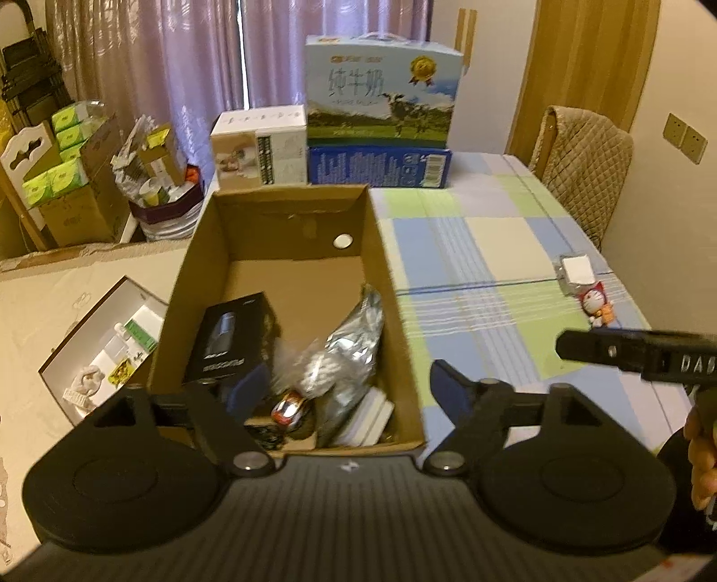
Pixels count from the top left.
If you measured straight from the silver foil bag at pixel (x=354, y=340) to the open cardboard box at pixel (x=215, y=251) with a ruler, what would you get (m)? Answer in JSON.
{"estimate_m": 0.229}

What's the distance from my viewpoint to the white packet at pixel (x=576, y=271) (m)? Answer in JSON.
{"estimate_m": 0.479}

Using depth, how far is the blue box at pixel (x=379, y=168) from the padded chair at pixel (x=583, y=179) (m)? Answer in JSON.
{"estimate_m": 0.698}

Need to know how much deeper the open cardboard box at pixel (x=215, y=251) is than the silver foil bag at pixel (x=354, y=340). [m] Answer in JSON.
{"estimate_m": 0.087}

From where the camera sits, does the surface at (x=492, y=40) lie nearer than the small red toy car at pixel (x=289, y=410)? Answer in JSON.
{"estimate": false}

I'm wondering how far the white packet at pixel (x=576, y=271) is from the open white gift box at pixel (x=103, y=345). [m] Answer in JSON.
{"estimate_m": 1.026}

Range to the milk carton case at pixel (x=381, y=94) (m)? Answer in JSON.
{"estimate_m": 0.514}

